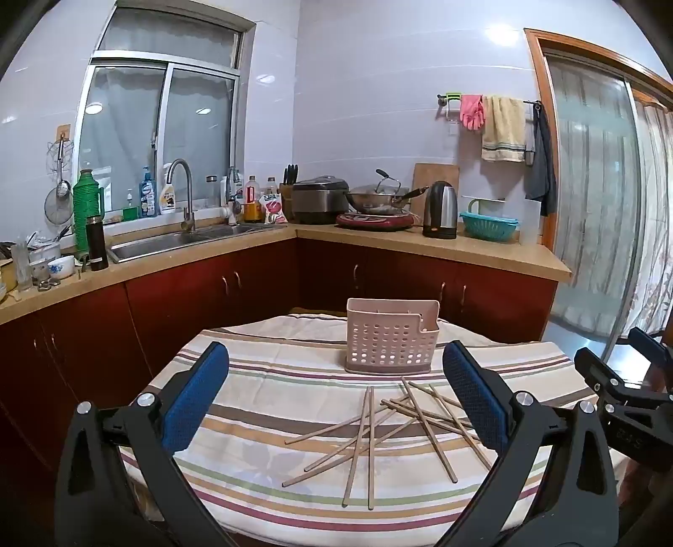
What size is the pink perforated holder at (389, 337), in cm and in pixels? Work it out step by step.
Real size ≈ 15.5 cm
Edge pixels: (391, 374), (393, 299)
Size in the image = √((393 - 391)² + (374 - 299)²) = 75 px
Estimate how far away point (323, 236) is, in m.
1.095
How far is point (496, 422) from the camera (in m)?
0.064
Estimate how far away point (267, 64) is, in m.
1.379
